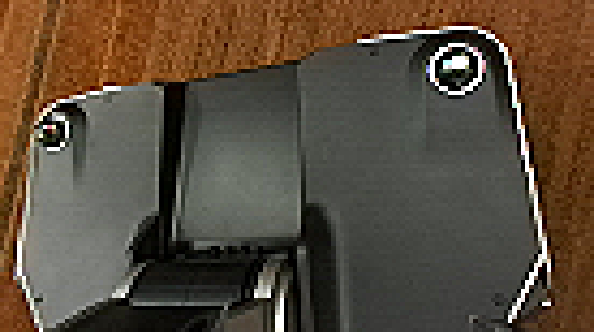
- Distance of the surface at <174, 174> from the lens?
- 0.515 meters.
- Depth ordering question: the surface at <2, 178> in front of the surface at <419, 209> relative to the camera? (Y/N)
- N.
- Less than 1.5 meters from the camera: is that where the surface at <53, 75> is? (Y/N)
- Y.
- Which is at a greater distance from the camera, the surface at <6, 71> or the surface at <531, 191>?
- The surface at <6, 71>.
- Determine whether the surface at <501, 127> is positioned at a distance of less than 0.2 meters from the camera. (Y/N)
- N.
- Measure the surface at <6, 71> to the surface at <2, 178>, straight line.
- 0.264 meters.
